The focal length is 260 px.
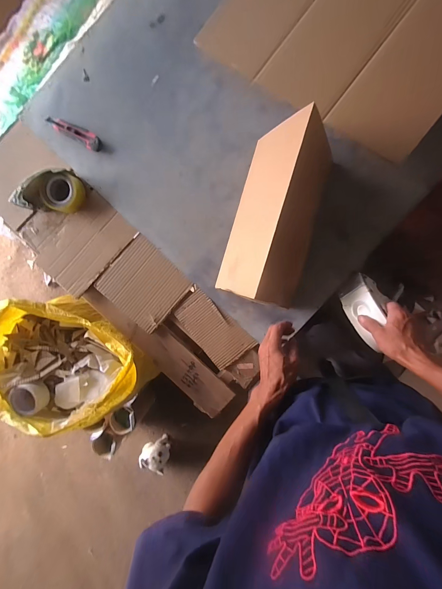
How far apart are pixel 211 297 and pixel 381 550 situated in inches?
21.83

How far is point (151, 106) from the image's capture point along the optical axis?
696 mm

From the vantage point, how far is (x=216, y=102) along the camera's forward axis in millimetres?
680

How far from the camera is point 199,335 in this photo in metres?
0.707

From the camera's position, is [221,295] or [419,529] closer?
[419,529]

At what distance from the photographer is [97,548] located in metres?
1.567

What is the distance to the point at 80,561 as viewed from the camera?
159.6 cm

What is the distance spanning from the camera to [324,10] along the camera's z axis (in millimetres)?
590

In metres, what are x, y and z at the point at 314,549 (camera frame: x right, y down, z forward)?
(0.075, 0.203, 0.210)

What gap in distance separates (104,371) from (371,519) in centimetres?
66.8

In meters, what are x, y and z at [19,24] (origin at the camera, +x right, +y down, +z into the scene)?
(-1.082, -1.446, 1.416)

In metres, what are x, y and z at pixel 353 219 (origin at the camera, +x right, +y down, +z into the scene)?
(0.336, -0.192, 0.671)

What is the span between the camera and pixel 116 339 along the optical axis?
0.685m

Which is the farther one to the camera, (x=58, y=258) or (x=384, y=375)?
(x=58, y=258)

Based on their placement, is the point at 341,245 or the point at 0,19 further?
the point at 0,19

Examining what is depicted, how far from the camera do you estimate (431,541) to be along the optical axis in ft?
0.634

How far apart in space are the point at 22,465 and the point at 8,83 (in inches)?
86.64

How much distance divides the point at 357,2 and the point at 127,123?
591 mm

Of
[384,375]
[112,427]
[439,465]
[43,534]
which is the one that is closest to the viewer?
[439,465]

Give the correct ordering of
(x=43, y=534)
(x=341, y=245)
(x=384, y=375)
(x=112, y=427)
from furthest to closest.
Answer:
(x=43, y=534) > (x=112, y=427) > (x=341, y=245) > (x=384, y=375)

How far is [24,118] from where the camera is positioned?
69.8cm

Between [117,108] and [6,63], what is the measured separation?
136.9cm

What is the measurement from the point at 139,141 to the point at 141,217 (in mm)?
202
